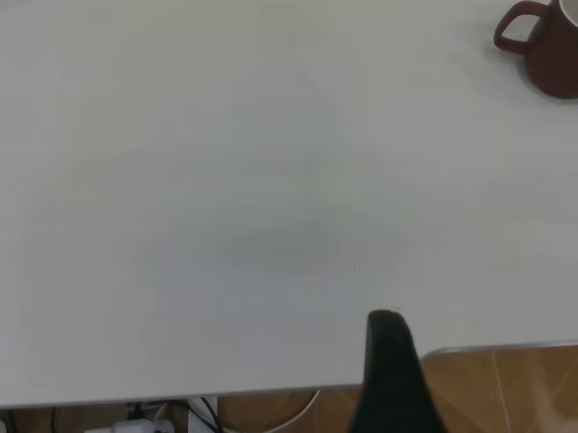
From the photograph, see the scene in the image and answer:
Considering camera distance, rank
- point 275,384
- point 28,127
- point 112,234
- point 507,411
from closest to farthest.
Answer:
point 275,384
point 112,234
point 28,127
point 507,411

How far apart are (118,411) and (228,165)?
39.19 inches

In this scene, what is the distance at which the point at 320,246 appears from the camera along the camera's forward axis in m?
0.489

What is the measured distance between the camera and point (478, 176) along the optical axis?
516 mm

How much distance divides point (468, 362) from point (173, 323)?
3.482 feet

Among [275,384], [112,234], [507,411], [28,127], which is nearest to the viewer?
[275,384]

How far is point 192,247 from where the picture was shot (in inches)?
19.28

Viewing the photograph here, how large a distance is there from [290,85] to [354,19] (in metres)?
0.110

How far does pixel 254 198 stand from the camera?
509 mm

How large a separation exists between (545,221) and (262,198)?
254 millimetres

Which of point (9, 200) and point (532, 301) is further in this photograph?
point (9, 200)

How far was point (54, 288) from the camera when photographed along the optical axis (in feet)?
1.562

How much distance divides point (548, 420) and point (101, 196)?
120.0cm

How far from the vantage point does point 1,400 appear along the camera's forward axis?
1.444ft

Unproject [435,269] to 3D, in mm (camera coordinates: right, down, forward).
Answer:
(122, 40, 479)

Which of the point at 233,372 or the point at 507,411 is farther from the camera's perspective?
the point at 507,411

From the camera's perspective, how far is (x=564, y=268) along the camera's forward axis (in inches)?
18.83

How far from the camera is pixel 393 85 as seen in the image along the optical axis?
0.560 m

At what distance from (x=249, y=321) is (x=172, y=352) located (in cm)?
6.7

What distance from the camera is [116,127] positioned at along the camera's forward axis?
54.1 cm

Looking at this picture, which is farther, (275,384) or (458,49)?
(458,49)

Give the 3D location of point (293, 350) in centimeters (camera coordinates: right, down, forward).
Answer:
(-0.1, 10.4, 45.2)

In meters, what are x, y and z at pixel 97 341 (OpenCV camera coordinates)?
(-0.162, 0.097, 0.457)
